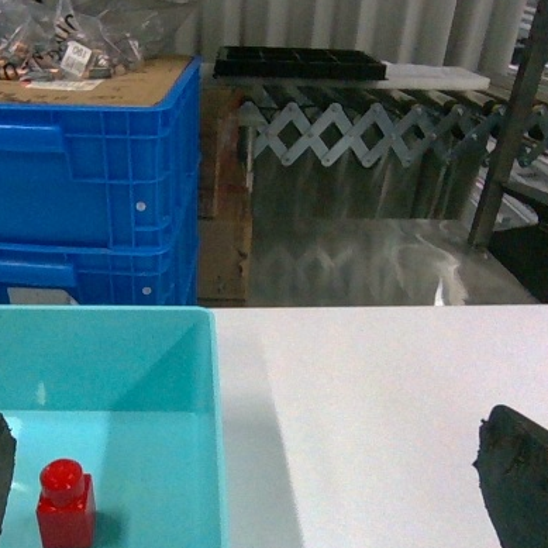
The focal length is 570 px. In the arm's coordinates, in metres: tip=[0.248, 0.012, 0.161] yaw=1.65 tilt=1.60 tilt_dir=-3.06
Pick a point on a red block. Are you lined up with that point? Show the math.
Red block: at (66, 505)
Going straight down, the gripper lands: below the image
Gap right in the image ≈ -0.086 m
Gap up in the image ≈ 0.166 m
Image right, in the arm's axes = (cos(yaw), sin(yaw)) = (cos(1.65), sin(1.65)) = (-0.079, 0.997)
Image up, in the arm's axes = (-sin(yaw), cos(yaw)) = (-0.997, -0.079)
Move = gap right · image right + gap up · image up = -0.086 · (-0.079, 0.997) + 0.166 · (-0.997, -0.079) = (-0.159, -0.099) m
Target = tip + move = (0.248, 0.012) + (-0.159, -0.099) = (0.089, -0.087) m
Length of the move = √((-0.159)² + (-0.099)²) = 0.187 m
Lined up (within 0.02 m)? 0.187 ≥ 0.02, so no
